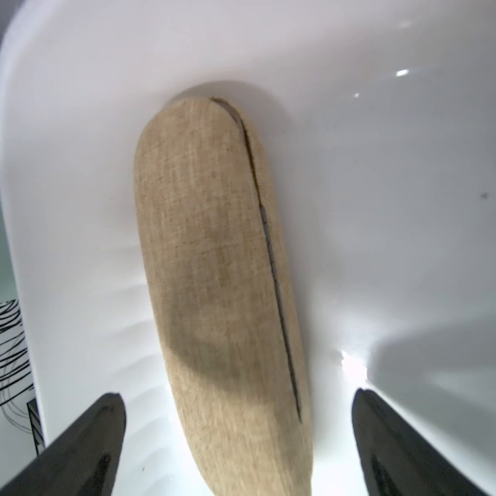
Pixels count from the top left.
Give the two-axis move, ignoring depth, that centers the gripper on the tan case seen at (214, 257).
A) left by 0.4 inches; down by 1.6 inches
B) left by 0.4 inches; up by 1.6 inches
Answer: B
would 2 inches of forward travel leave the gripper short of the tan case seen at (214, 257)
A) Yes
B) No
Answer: B
